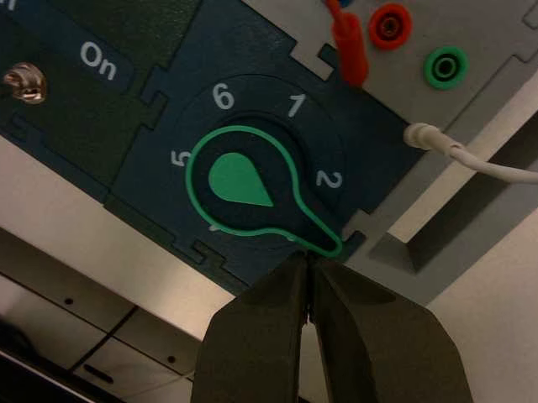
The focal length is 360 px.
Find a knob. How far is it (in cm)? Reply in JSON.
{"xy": [245, 185], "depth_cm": 12.7}
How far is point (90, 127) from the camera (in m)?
0.154
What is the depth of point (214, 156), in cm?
12.8
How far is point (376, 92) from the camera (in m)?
0.129
